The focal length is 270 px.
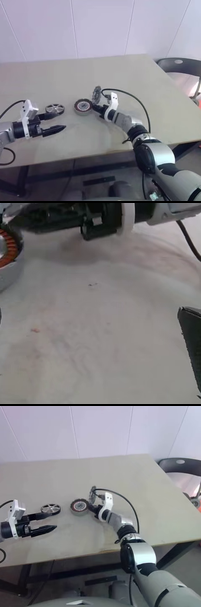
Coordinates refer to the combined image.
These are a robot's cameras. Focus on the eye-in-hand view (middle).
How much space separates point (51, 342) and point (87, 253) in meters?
0.11

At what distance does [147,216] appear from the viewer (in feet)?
0.89

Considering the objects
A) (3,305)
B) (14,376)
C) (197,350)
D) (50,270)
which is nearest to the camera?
(197,350)

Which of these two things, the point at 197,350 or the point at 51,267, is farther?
the point at 51,267

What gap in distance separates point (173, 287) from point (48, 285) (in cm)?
12.1

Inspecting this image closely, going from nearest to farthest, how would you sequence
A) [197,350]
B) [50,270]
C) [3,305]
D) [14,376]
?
[197,350] < [14,376] < [3,305] < [50,270]

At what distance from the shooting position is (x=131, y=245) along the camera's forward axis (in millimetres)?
294

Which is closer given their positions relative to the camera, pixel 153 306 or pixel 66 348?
pixel 66 348

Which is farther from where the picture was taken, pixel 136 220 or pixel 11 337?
pixel 136 220

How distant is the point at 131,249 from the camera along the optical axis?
28.6 centimetres

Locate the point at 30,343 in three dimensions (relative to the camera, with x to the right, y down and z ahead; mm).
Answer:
(-49, 28, 180)

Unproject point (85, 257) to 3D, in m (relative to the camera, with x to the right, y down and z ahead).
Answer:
(-0.015, -0.045, 0.258)

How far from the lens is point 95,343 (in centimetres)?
19.3

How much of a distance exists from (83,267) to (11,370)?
0.12m

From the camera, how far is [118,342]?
19.9 centimetres

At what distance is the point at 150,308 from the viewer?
0.23 metres

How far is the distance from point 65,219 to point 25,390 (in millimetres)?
158

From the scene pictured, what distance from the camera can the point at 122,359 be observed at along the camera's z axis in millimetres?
190

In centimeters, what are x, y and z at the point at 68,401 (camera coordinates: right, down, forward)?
(-2.0, 5.9, 15.9)

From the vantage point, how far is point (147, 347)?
7.97 inches

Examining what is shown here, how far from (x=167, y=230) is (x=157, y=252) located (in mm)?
59

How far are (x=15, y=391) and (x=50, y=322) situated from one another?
0.06m

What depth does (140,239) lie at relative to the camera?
306 mm
